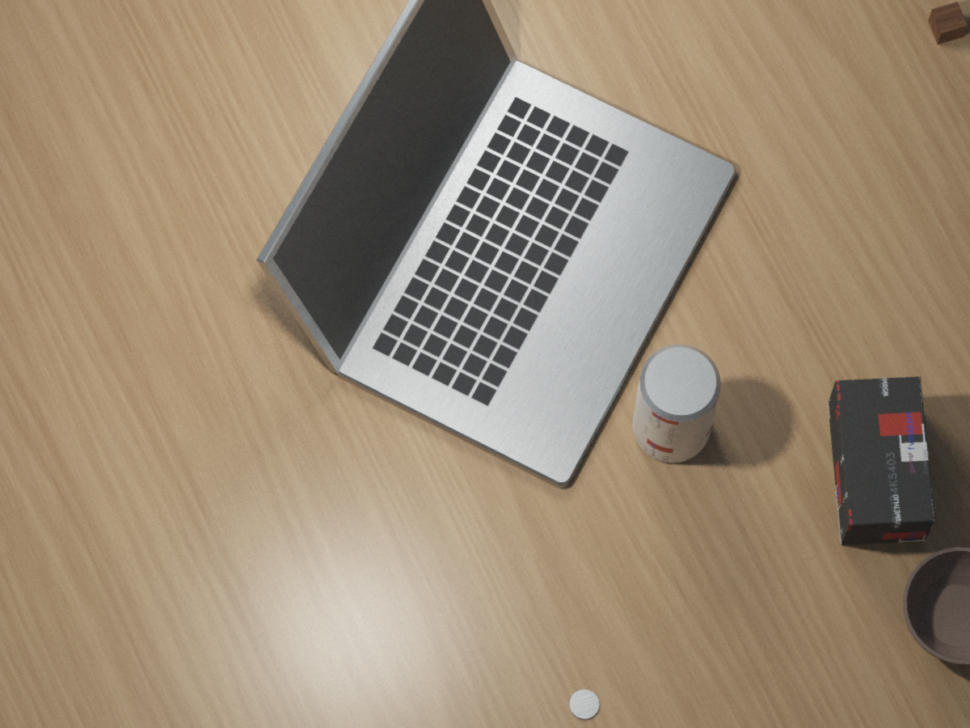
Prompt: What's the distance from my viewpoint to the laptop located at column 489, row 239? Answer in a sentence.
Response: In camera coordinates, the laptop located at column 489, row 239 has a depth of 2.67 m.

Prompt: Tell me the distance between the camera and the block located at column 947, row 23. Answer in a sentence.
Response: The block located at column 947, row 23 sits 2.72 m from the camera.

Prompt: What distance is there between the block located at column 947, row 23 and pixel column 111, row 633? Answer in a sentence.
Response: Measured in 3D, the distance from the block located at column 947, row 23 to pixel column 111, row 633 is 0.90 m.

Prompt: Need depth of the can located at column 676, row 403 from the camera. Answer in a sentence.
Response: From the viewpoint of this photo, the can located at column 676, row 403 is 2.50 m away.

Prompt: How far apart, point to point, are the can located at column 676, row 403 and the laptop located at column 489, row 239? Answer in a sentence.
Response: The straight-line distance between the can located at column 676, row 403 and the laptop located at column 489, row 239 is 0.26 m.

